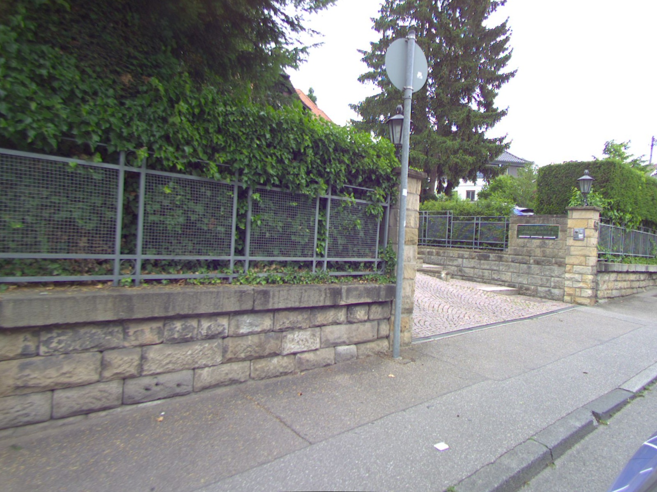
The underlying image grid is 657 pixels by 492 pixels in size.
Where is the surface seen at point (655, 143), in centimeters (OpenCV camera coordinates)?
(2711, -819, 3361)

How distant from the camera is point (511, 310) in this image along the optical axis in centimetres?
775

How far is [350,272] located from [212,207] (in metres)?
1.70

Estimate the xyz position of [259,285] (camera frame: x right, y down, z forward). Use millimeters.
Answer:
(-625, 346, 3670)

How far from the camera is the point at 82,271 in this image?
3.07 metres

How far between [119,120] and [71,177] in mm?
528

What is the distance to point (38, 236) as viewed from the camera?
9.25 ft

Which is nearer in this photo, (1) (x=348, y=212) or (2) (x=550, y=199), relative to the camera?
(1) (x=348, y=212)

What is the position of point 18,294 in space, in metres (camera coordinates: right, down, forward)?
(-1.93, 0.29, 2.55)

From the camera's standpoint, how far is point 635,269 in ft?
35.1

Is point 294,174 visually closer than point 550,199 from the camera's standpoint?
Yes

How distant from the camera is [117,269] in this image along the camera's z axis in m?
3.05

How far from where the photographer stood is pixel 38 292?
262 cm

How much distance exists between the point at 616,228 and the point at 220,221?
10.2 meters

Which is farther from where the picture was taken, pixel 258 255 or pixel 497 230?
pixel 497 230

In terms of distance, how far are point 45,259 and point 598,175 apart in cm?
1105

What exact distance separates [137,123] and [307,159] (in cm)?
161

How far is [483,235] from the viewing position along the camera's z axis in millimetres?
11297

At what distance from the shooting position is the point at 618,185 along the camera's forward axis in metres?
9.52

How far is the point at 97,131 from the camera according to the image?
2.91 metres

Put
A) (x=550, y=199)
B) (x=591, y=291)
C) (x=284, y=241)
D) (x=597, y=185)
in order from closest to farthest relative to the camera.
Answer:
1. (x=284, y=241)
2. (x=591, y=291)
3. (x=597, y=185)
4. (x=550, y=199)

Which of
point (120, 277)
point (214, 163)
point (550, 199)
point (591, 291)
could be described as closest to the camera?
point (120, 277)

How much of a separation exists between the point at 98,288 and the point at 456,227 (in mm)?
10380
